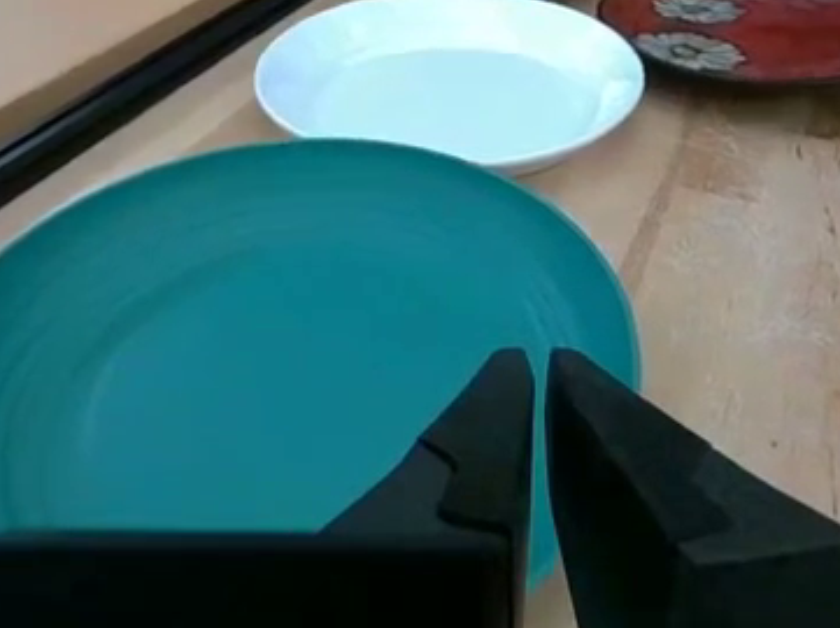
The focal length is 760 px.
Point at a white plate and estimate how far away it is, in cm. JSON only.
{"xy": [492, 77], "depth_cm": 49.2}
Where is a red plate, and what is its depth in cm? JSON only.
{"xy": [755, 24], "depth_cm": 55.6}
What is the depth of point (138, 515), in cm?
24.4
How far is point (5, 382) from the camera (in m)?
0.274
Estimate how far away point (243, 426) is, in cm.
27.4
